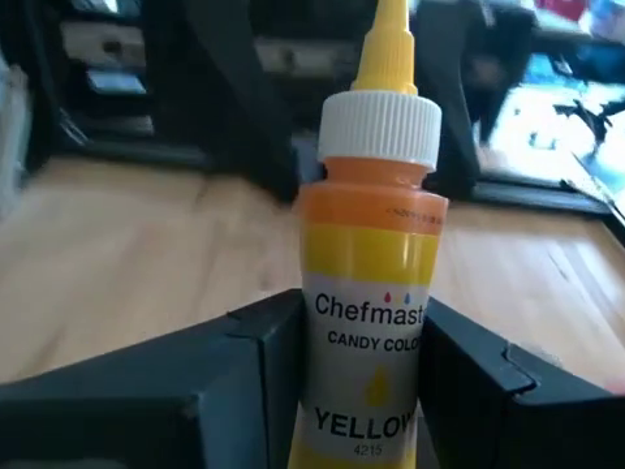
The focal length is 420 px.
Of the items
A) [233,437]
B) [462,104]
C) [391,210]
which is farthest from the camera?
[462,104]

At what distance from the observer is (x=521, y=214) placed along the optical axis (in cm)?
55.5

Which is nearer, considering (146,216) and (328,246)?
(328,246)

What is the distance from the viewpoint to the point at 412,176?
86 mm

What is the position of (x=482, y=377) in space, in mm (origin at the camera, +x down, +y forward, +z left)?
(22, 64, -26)

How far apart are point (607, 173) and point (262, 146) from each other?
10.271 feet

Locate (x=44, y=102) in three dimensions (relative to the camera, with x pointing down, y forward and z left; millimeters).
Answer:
(-147, 473, 298)

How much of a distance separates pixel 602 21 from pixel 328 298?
2.373 meters

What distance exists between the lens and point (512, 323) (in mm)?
404

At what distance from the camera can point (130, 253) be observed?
412 mm

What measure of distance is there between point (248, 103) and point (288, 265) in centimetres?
31.9

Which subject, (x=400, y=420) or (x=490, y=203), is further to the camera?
(x=490, y=203)

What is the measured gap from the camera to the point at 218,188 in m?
0.515

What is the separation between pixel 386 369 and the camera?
8.4 cm

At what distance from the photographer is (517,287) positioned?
0.446 metres

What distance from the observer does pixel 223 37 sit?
0.409 ft

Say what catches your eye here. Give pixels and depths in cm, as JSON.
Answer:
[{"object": "yellow bottle", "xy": [371, 282], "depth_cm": 8.3}]

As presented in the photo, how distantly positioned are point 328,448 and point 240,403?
0.147 ft
